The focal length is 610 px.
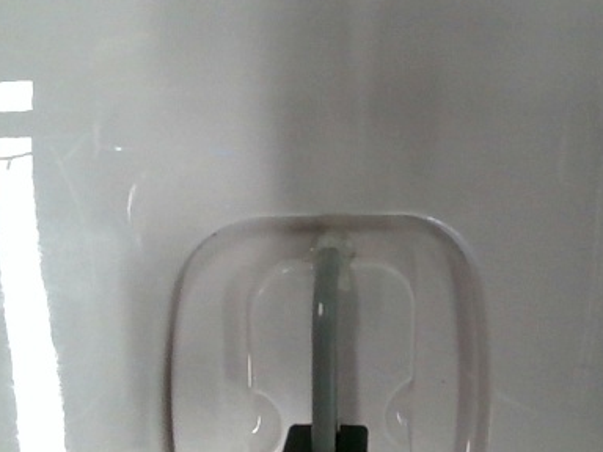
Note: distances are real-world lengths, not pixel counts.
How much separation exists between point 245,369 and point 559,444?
119mm

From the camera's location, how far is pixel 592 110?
198mm

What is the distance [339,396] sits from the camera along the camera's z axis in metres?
0.205

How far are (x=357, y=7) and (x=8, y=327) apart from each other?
14.4cm

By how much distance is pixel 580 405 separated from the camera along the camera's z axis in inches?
8.40

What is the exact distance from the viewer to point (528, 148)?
0.198 m

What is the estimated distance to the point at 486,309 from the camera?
0.207 meters

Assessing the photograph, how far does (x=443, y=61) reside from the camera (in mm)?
192

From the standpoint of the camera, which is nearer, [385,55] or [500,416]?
[385,55]

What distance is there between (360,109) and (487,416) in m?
0.118

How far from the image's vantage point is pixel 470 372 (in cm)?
21.1

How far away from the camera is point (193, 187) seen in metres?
0.193

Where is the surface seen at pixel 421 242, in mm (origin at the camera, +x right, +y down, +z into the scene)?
(41, 6, 203)

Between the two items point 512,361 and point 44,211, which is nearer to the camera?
point 44,211

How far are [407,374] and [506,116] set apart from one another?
9.4cm

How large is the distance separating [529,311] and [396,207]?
61 mm

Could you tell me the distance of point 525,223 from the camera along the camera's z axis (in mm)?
202

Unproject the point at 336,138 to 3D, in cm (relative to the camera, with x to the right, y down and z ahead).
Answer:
(1.1, -2.8, 19.3)

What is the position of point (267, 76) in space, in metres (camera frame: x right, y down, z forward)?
(-0.010, -0.046, 0.189)

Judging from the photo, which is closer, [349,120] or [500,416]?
[349,120]

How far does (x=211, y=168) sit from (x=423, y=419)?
0.113 meters
